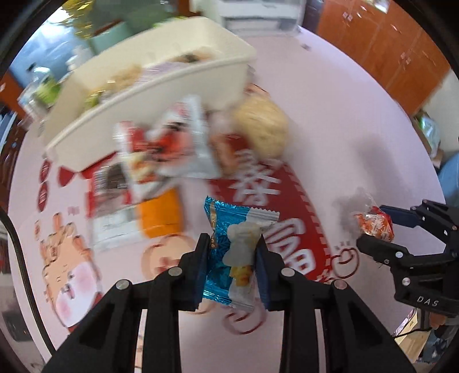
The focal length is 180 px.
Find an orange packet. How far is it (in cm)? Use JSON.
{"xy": [159, 214], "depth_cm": 16.3}
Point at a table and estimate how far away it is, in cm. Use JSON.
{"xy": [329, 120], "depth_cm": 22.0}
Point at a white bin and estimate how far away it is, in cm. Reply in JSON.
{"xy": [161, 95], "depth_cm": 16.0}
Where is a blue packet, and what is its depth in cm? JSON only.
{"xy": [234, 249], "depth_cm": 9.9}
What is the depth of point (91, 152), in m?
0.183
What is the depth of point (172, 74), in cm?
14.0
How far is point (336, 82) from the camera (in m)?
0.256
